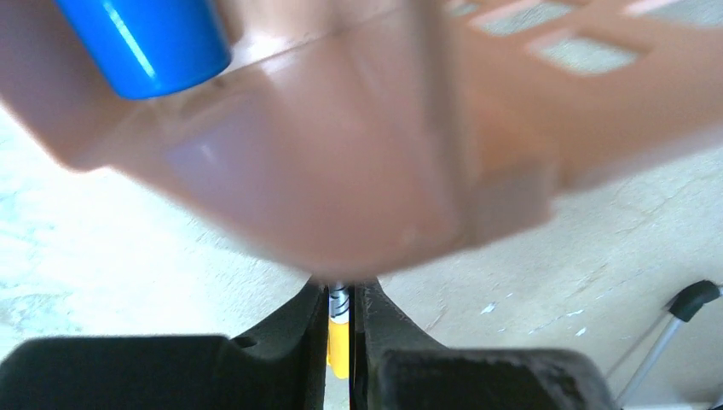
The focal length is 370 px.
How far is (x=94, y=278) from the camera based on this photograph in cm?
13.6

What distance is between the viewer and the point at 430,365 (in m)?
0.033

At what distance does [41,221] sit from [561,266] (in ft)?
0.679

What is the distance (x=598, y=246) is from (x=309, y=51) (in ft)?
0.500

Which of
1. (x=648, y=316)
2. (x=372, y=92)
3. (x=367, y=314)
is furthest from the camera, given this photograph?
(x=648, y=316)

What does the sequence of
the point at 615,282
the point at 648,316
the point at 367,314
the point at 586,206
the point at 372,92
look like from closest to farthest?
1. the point at 367,314
2. the point at 372,92
3. the point at 586,206
4. the point at 615,282
5. the point at 648,316

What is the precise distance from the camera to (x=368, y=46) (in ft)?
0.340

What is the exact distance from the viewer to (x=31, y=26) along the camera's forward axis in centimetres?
6.7

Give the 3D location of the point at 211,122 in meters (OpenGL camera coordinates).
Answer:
(-0.046, 0.025, -0.108)

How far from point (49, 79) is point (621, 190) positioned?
184 mm

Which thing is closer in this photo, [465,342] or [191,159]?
[191,159]

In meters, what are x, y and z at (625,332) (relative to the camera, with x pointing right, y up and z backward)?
(0.155, -0.074, -0.217)

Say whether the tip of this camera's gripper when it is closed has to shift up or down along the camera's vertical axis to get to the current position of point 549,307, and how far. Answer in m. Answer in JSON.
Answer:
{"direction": "down", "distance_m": 0.026}

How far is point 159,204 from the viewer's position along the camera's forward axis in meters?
0.122

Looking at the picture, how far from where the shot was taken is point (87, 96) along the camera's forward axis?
0.074 m

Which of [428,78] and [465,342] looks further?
[465,342]

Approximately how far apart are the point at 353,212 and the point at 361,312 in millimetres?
45

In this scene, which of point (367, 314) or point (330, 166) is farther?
point (330, 166)

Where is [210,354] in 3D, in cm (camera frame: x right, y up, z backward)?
(-1.5, -1.4, -3.5)

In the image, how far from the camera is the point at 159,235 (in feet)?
0.424

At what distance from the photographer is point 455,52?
104 millimetres

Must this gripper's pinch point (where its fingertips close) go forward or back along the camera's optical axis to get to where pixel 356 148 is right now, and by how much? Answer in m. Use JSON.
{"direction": "back", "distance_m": 0.030}

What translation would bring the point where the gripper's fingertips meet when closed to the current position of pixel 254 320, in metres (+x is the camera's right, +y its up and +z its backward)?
(-0.042, -0.025, -0.014)

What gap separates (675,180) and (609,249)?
4.0cm

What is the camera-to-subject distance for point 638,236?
168mm

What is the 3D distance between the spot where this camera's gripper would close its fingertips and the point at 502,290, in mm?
80

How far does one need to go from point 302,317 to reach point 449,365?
0.060 metres
